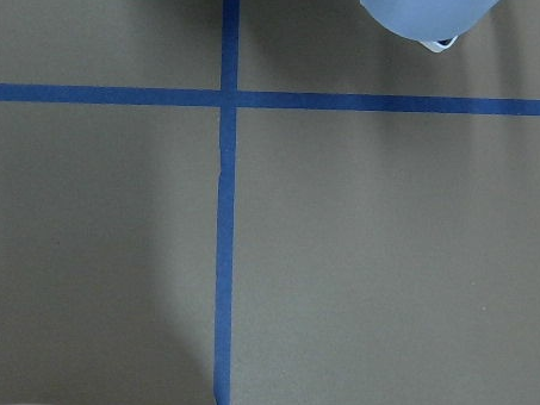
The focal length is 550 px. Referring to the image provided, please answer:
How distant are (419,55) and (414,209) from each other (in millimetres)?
95

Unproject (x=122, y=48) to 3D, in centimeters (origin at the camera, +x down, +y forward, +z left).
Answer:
(-9.1, 32.6, 8.7)

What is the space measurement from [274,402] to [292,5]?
0.24 metres

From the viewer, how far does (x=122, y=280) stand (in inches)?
13.31

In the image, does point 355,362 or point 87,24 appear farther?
point 355,362

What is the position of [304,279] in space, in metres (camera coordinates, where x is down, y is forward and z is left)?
(0.047, 0.341, -0.021)

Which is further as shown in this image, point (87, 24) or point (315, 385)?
point (315, 385)

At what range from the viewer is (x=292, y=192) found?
336 mm

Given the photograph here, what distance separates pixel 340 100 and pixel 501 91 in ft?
0.33

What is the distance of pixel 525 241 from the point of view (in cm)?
34.2

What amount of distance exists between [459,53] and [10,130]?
273 mm

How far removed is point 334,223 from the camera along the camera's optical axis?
0.34 metres

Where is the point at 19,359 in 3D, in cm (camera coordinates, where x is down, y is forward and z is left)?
(9.2, 34.1, 14.8)

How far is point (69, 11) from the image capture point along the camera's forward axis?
32.3 centimetres

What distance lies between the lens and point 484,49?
0.33 metres

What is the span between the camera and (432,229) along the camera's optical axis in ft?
1.11

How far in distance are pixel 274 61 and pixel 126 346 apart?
0.633ft

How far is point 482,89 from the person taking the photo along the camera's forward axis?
0.33m

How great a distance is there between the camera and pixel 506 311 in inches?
13.60

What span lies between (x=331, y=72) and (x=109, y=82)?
0.13 meters
